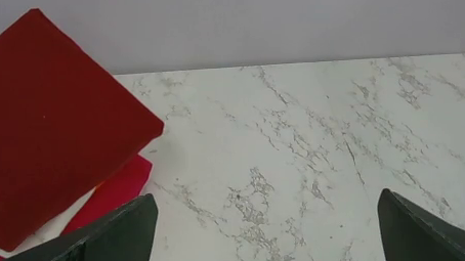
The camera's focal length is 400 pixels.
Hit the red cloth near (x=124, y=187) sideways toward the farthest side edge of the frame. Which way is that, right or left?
right
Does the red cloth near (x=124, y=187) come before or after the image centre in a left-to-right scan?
before
